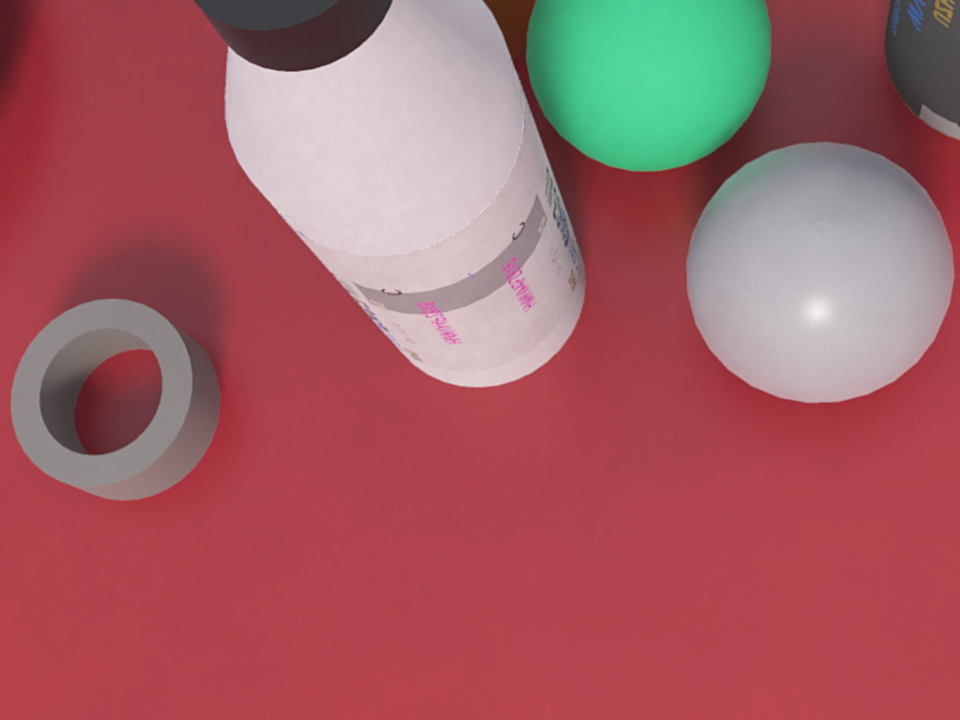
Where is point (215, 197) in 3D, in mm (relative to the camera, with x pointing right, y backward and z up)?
(-70, -382, 43)

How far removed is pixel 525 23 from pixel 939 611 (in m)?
0.17

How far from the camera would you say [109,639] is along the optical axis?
1.166ft

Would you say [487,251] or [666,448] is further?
[666,448]

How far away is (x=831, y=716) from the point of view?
320 millimetres

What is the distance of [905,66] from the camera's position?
1.099 feet

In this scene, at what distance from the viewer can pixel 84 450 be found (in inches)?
14.54

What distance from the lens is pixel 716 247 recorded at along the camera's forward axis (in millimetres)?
304

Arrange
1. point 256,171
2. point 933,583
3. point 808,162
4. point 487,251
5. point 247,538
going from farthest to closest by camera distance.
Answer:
point 247,538 > point 933,583 > point 808,162 > point 487,251 > point 256,171

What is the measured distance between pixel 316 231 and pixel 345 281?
0.04m

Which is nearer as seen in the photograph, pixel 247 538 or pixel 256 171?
pixel 256 171

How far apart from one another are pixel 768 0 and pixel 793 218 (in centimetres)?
9.8

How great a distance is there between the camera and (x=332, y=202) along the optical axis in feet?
0.80

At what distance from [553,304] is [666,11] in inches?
2.70

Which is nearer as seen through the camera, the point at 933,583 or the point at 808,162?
the point at 808,162

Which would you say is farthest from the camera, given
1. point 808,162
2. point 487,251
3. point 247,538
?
point 247,538

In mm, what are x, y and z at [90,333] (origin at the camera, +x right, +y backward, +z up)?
(-96, -359, 7)

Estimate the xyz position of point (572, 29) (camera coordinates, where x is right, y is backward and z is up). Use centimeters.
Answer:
(2.0, -31.8, 7.2)

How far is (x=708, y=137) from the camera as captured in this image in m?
0.33

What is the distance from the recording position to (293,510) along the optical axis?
1.166 ft

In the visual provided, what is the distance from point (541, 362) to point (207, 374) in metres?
0.08

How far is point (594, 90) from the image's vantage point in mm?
319
